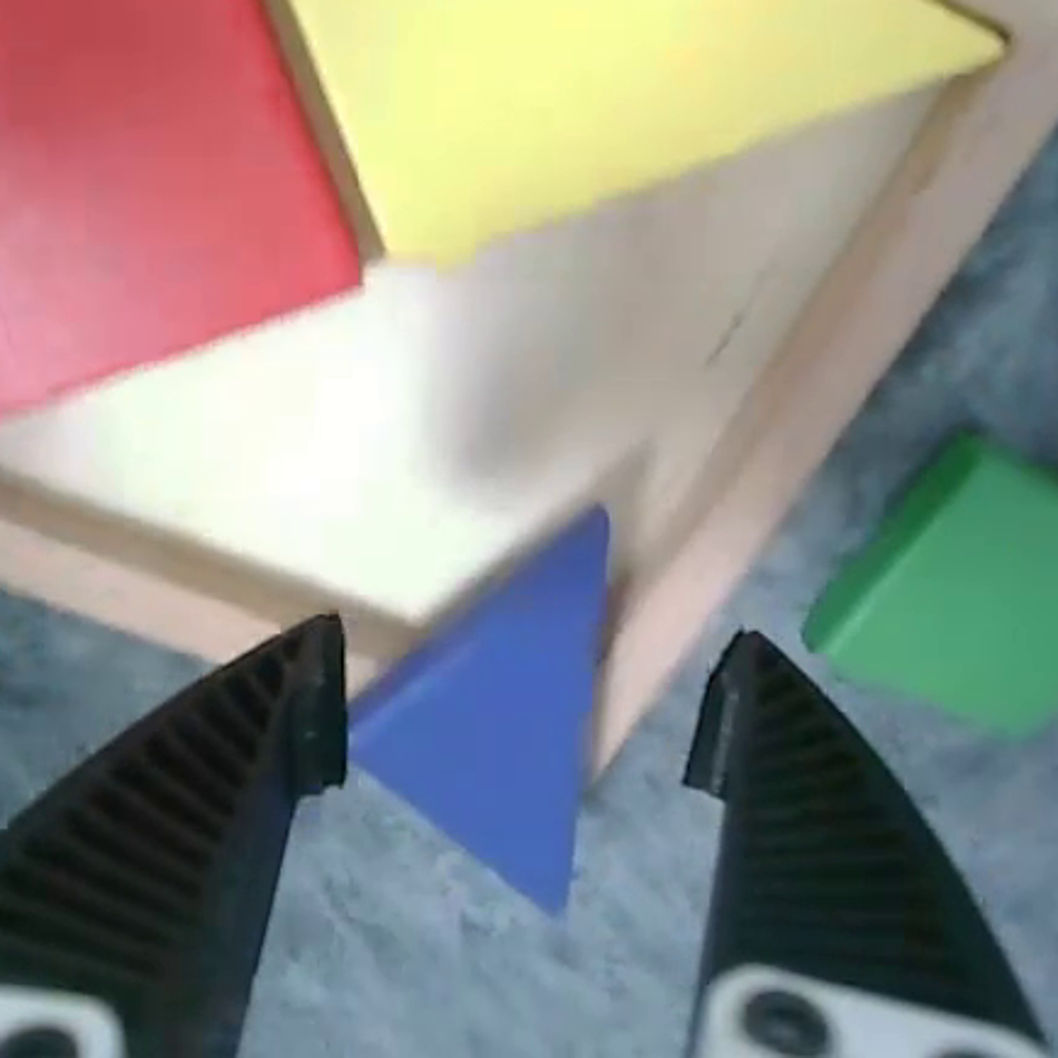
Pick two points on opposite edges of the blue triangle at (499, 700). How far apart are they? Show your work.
Actual span ≈ 3.0 cm
Opposite edges: (376, 684), (591, 713)
Apparent span = √((591 - 376)² + (713 - 684)²) = 217 px
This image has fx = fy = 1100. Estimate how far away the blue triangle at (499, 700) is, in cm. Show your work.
Depth = focal length × actual span / apparent span = 1100 × 3.0 / 217 = 15.2 cm
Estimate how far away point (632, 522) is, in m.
0.150
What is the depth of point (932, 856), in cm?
9.0
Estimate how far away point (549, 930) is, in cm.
18.9
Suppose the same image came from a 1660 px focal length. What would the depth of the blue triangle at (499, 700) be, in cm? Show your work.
Depth = focal length × actual span / apparent span = 1660 × 3.0 / 217 = 22.9 cm
